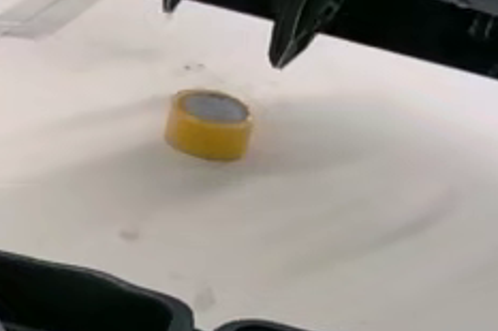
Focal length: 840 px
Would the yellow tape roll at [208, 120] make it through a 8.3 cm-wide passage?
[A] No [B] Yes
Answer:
[B]
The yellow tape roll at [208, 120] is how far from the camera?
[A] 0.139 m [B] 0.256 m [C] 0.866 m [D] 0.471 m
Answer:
[D]
